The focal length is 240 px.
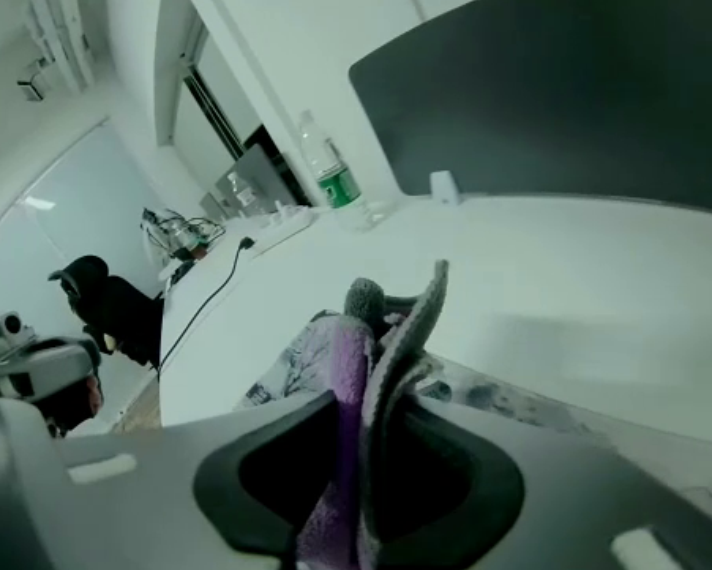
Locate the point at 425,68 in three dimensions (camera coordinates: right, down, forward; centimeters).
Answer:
(8.3, -26.5, 22.2)

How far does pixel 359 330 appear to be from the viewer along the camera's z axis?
4.20 inches

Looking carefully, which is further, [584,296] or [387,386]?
[584,296]

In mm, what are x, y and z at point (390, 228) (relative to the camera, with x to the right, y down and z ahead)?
(59, -97, 397)

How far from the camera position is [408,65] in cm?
23.0

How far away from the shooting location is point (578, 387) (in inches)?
4.79

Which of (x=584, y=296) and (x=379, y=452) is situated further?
(x=584, y=296)

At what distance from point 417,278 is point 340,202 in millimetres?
198

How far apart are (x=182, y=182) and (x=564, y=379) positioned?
9.909ft

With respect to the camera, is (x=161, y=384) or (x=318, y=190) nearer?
(x=161, y=384)

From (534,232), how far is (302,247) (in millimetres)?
442

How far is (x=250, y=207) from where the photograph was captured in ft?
2.679

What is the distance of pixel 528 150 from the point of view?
0.733 ft

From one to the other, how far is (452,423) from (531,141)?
0.311 meters

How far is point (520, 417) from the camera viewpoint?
0.133 metres

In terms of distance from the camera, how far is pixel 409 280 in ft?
0.934

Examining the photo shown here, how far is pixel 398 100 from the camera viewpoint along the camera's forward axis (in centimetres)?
27.9
